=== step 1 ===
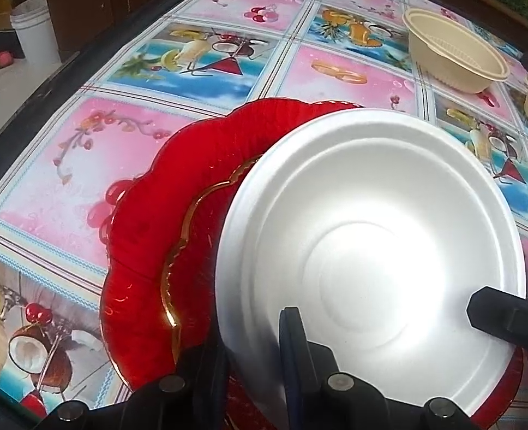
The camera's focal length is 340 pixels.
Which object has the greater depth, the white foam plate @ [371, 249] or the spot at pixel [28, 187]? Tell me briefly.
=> My answer is the spot at pixel [28, 187].
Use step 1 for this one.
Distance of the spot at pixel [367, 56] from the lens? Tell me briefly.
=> The camera is 32.0cm from the spot at pixel [367, 56].
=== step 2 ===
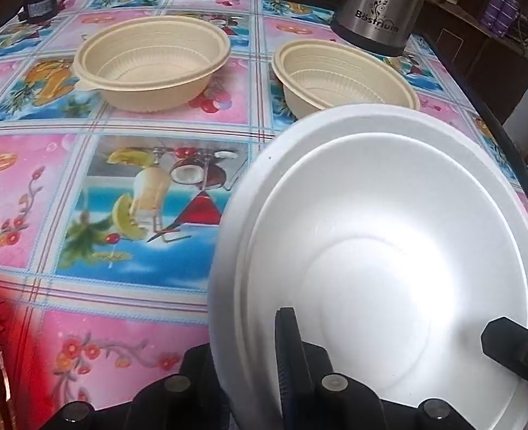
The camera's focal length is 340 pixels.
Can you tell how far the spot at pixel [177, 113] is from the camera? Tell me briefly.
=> Close to 28.0cm.
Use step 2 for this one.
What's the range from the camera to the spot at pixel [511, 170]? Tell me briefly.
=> Estimated at 34.3cm.
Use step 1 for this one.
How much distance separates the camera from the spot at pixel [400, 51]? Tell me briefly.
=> It's about 34.7cm away.
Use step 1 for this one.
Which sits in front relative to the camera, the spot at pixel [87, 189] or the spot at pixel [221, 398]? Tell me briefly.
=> The spot at pixel [221, 398], by the look of it.
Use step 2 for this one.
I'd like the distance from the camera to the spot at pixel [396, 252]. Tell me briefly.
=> Estimated at 15.5cm.
